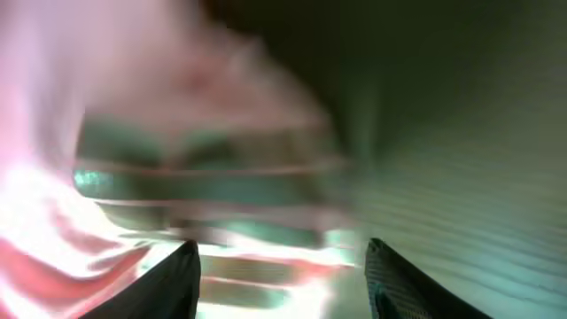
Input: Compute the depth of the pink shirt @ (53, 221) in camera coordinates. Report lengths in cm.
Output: 12.8 centimeters
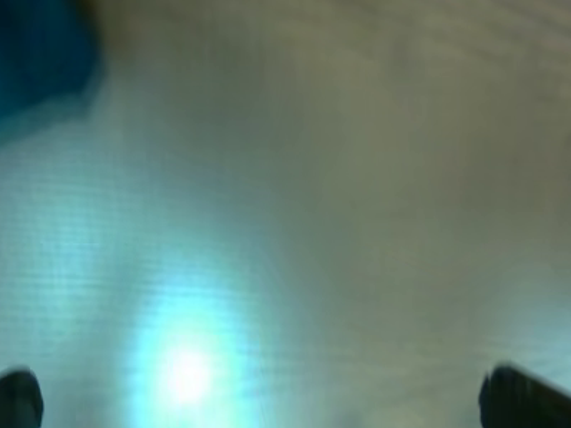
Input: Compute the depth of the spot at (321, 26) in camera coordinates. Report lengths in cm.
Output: 22.0 centimeters
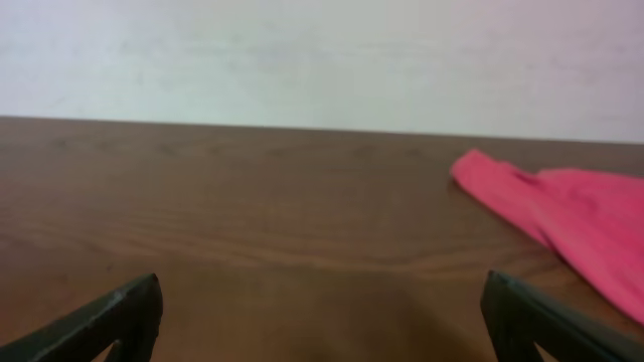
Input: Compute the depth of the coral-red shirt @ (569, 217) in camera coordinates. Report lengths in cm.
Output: 36.3 centimeters
